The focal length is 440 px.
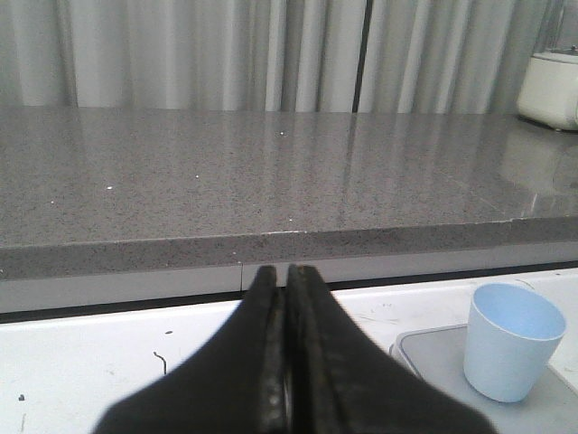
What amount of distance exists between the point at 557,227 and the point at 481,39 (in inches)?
31.18

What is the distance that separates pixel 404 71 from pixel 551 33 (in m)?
0.437

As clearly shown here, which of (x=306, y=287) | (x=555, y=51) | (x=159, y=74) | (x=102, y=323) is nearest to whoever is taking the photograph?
(x=306, y=287)

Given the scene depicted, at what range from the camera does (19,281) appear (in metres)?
0.490

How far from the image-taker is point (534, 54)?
3.909 ft

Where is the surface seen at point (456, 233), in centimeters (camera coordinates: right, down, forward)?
(22.7, 5.0, 60.5)

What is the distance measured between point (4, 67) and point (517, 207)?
1065 mm

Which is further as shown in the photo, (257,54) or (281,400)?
(257,54)

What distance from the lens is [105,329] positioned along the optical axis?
50.2 cm

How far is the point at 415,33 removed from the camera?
116.0 centimetres

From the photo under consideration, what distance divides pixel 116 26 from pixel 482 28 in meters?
0.963

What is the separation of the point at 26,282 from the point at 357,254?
389 mm

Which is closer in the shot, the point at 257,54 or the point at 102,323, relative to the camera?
the point at 102,323

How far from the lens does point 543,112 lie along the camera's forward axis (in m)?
1.157

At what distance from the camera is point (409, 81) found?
3.992 feet

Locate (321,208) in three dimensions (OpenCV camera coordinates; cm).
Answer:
(4.3, 1.6, 61.2)

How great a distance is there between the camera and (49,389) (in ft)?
1.384

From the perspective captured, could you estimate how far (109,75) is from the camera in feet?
3.418

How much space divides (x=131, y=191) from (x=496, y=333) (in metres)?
0.483

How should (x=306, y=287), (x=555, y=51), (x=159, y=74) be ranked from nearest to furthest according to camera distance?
(x=306, y=287) < (x=159, y=74) < (x=555, y=51)

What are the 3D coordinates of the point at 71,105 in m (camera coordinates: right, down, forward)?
(-0.525, -0.221, 1.076)

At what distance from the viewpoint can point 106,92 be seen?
3.441ft

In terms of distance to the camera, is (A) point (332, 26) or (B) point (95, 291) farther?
(A) point (332, 26)
